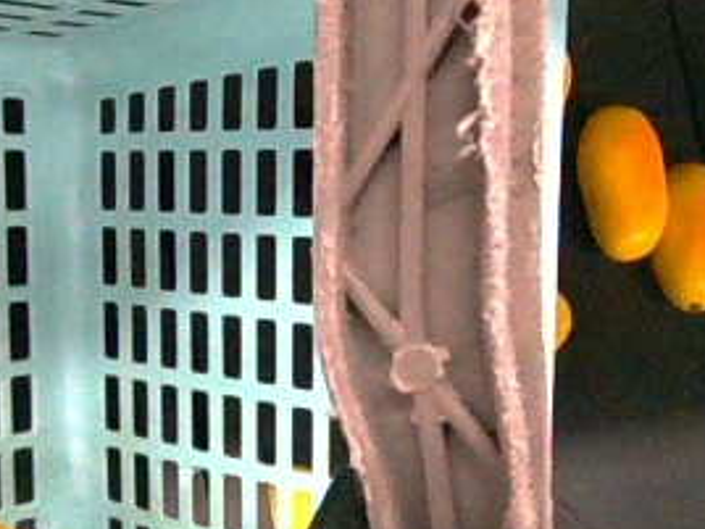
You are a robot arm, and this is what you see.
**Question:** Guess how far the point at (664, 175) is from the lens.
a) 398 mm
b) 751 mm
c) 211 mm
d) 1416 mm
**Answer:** b

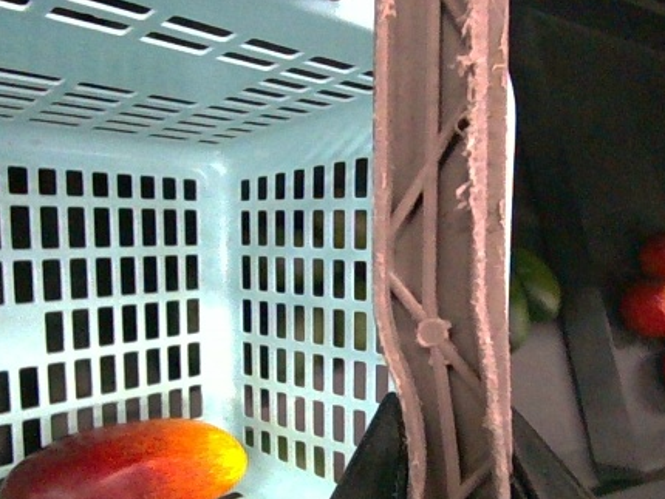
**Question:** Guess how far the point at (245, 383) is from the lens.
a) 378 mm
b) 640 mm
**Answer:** a

